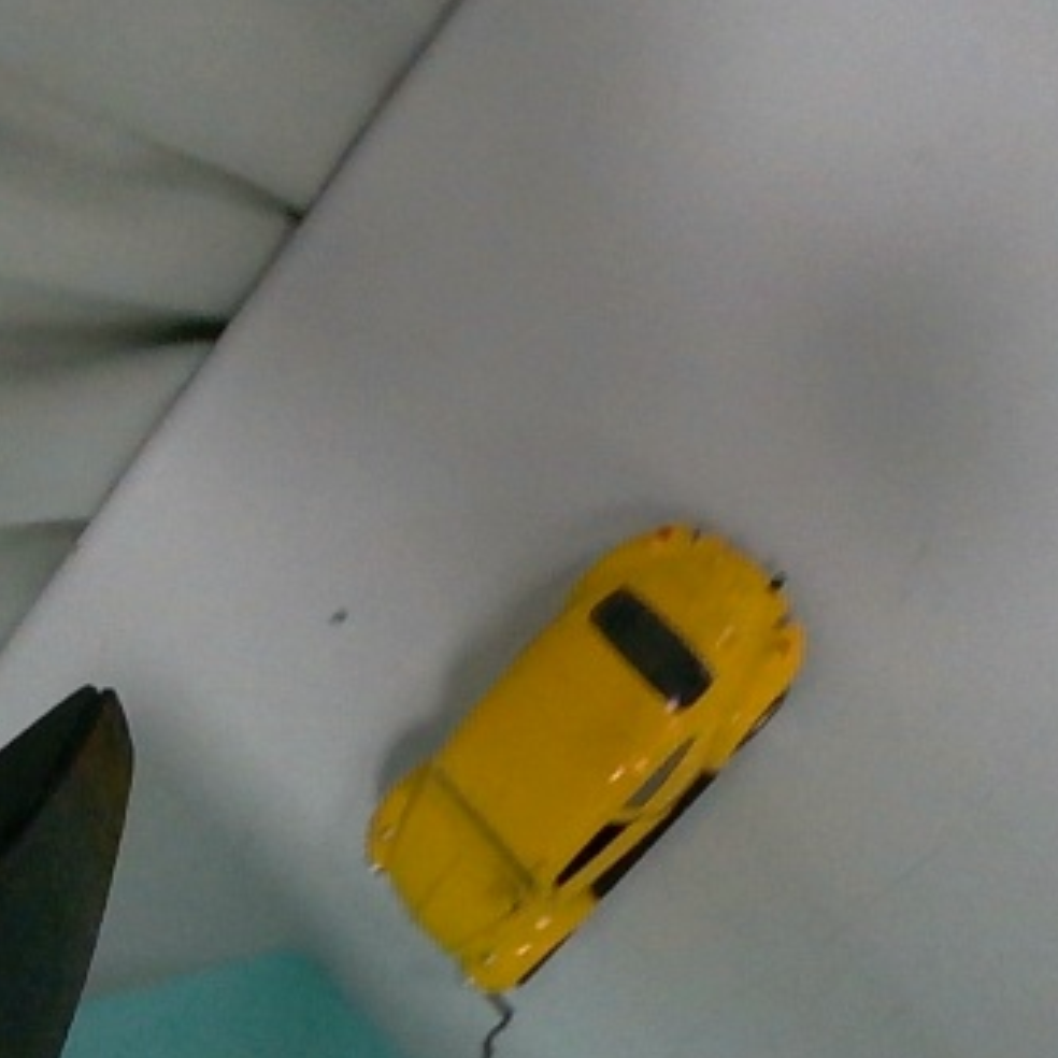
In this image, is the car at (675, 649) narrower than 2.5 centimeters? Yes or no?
No.
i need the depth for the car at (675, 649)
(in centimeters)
24.3
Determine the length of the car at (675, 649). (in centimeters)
10.3
